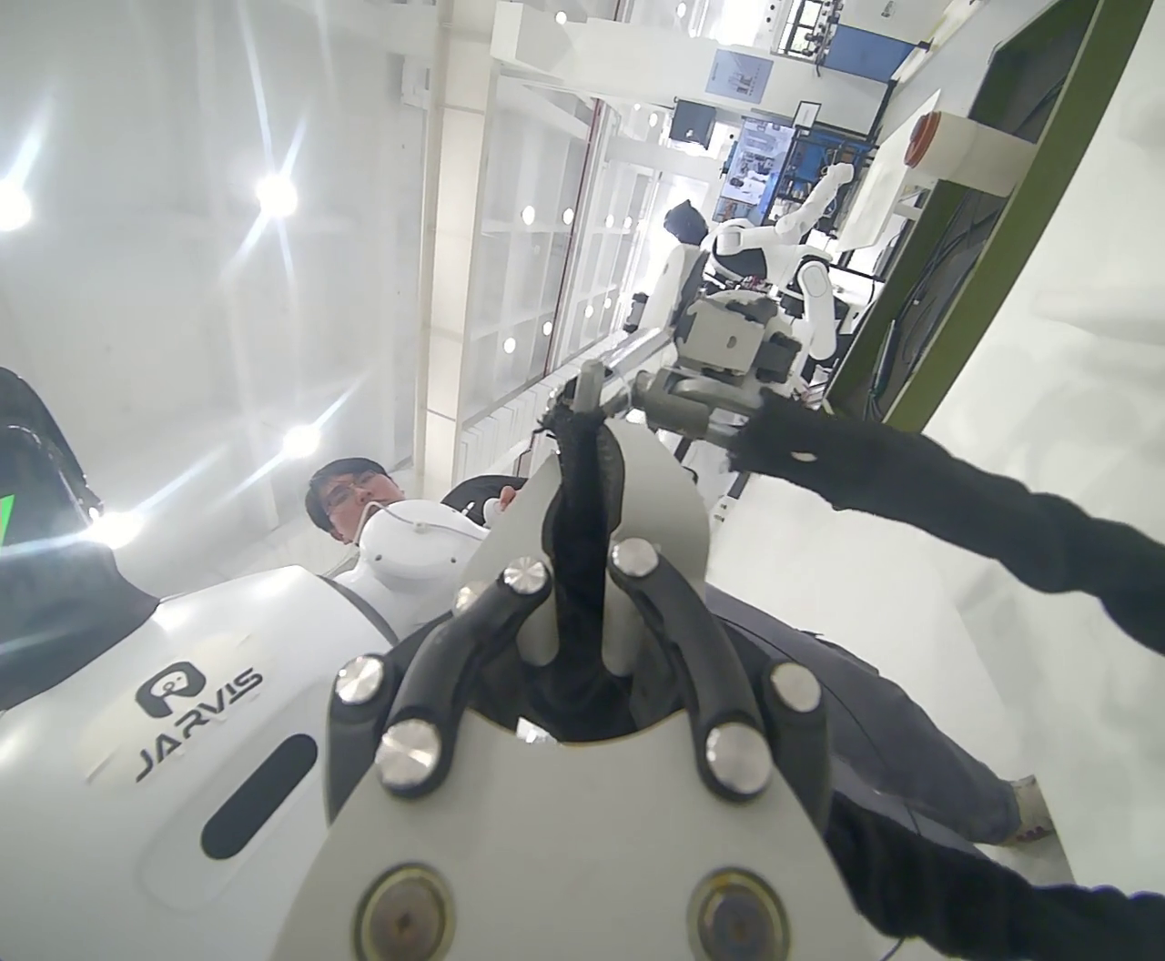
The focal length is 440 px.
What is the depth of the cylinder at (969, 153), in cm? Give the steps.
True size ≈ 7.7 cm
Edges: (961, 185), (978, 123)
Apparent size = √((978 − 961)² + (185 − 123)²) = 64 px
Depth = focal length × true size ÷ apparent size = 440 × 7.7 ÷ 64 = 52.9 cm
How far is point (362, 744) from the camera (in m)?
0.064
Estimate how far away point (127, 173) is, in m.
2.613
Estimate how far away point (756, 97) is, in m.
4.416
